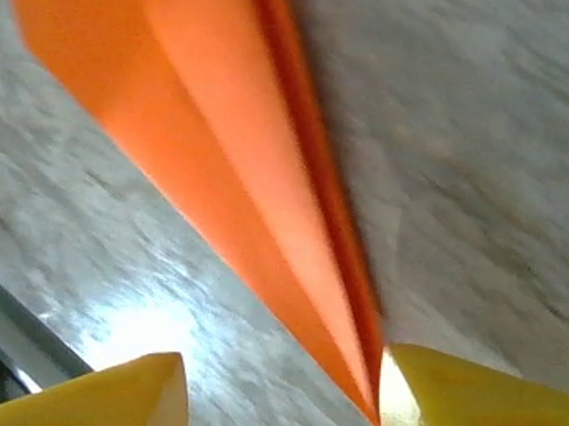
How much do the fingers need to go left or right to get in line with the paper plane at (162,55)? (in millimetres) Answer: 24 to the left
how far ahead along the gripper direction is the paper plane at (162,55)
(in millimetres) Digits only. Answer: 57
From the gripper's perspective, how far above or below its aim is the paper plane at (162,55)? (in millimetres) Answer: 30 up
